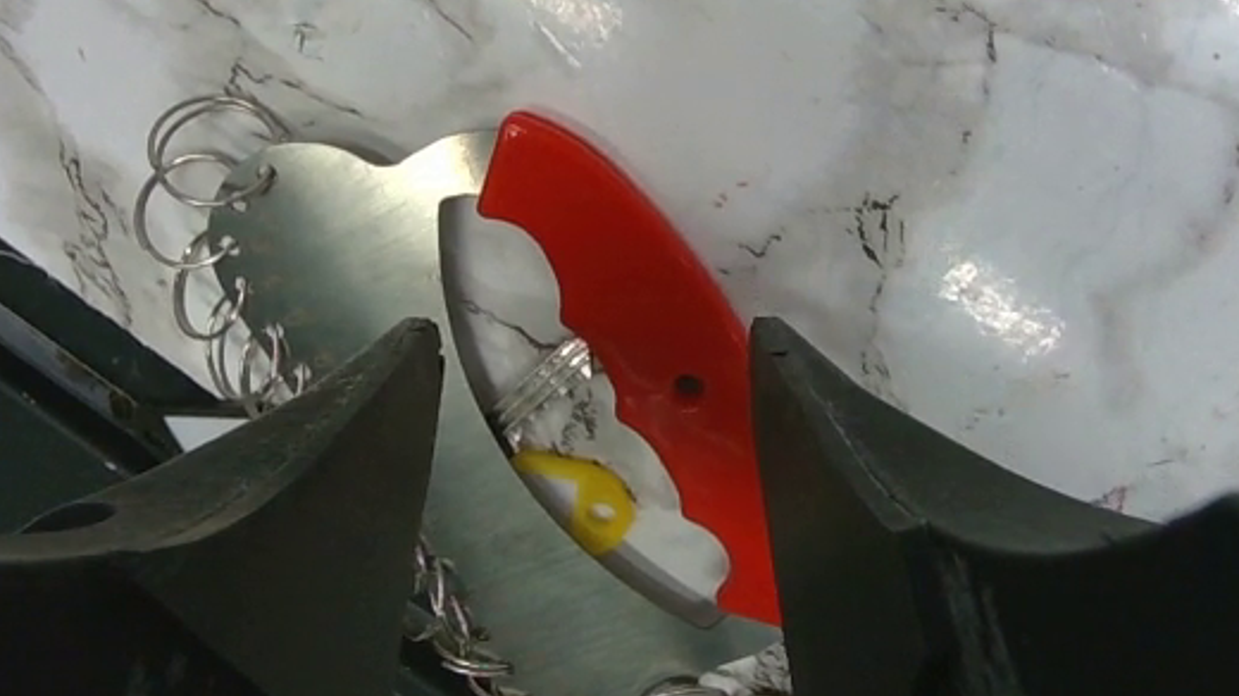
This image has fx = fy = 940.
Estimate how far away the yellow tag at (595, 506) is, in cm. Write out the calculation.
Real size ~ 2.4 cm
Opposite edges: (551, 453), (623, 539)
Size in pixels = sqrt((623 - 551)**2 + (539 - 453)**2) = 112 px
Depth = focal length * real size / size in pixels = 940 * 2.4 / 112 = 20.1 cm
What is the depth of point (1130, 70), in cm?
14.4
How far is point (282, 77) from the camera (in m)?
0.176
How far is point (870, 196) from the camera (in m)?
0.160
